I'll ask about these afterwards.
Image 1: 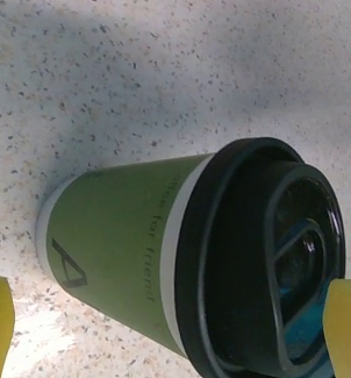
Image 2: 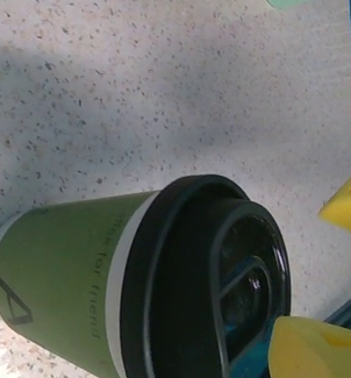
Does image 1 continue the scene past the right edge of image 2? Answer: no
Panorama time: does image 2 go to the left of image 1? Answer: no
